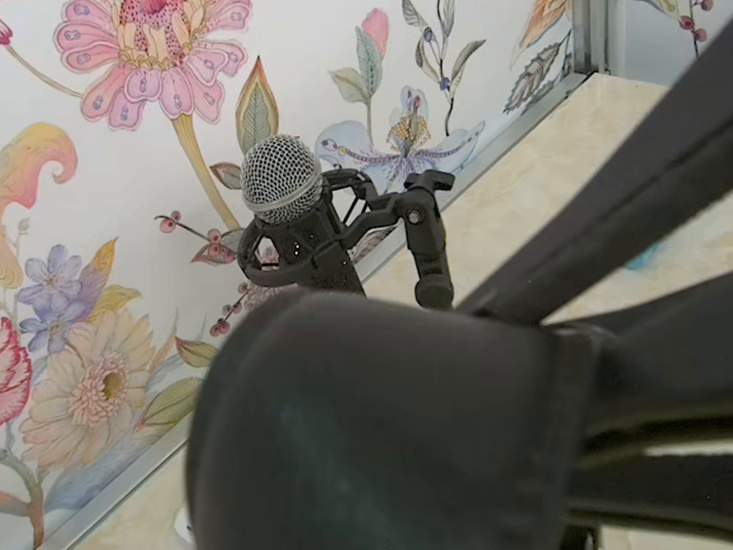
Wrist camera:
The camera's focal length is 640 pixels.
(1) Would you say the surface at column 269, row 253 or the surface at column 475, row 174 is farther from the camera?
(a) the surface at column 269, row 253 (b) the surface at column 475, row 174
Solution: b
(2) Tell me by how much the surface at column 125, row 293 is farther from the camera than the surface at column 419, row 314.
(a) 40.5 cm (b) 67.0 cm
Solution: a
(3) Let me know the depth of the surface at column 592, row 202.
(a) 4.1 cm (b) 8.9 cm (c) 0.9 cm (d) 1.9 cm
Solution: b
(4) How far back from the lens is the surface at column 149, row 500?
(a) 23.7 cm (b) 49.3 cm
Solution: b
(5) How far is the surface at column 419, row 314 to the surface at column 592, row 202?
(a) 1.5 cm (b) 3.1 cm
Solution: b
(6) How far away does the surface at column 136, row 175 sit from the point where this was shot?
(a) 45.0 cm (b) 27.0 cm
Solution: a
(7) What's the straight distance from the surface at column 125, row 293 over to the surface at column 475, row 174?
(a) 38.7 cm (b) 22.8 cm
Solution: a
